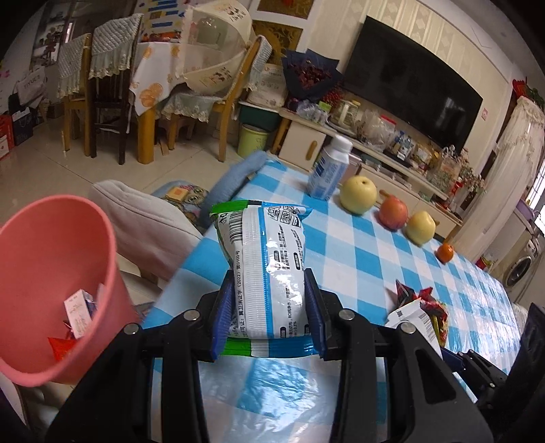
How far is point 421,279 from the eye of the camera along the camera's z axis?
326mm

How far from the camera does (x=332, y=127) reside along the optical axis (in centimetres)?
125.0

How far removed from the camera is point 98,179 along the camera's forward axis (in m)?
0.904

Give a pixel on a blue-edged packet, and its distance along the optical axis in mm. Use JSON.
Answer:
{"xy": [269, 245], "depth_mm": 112}

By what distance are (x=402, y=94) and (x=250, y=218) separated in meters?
1.727

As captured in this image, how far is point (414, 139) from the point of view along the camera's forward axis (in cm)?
130.0

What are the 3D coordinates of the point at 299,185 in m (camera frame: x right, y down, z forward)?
(0.066, -0.080, 0.447)

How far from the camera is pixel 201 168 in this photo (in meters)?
1.271

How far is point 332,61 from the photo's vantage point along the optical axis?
1.136 m

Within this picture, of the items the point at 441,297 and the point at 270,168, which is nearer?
the point at 441,297

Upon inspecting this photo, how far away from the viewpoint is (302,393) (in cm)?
14.3

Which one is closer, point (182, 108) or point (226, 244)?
point (226, 244)

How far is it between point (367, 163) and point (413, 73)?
2.896ft

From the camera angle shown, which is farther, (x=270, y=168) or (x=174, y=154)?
(x=174, y=154)

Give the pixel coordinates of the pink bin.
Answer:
(51, 259)

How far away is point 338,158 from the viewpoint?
365 millimetres

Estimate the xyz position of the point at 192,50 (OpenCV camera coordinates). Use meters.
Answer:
(-0.423, -0.953, 0.805)

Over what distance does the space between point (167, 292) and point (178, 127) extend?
61.61 inches

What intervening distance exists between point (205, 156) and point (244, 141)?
12.34 inches
